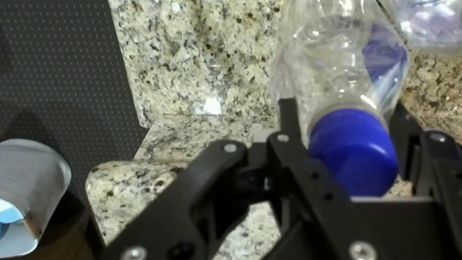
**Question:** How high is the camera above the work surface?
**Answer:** It's 316 mm up.

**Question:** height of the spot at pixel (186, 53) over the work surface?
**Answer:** It's 0 mm up.

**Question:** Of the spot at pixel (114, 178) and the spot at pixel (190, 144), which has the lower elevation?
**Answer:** The spot at pixel (190, 144) is lower.

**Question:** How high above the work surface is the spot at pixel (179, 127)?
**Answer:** It's 24 mm up.

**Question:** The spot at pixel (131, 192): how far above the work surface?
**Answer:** It's 114 mm up.

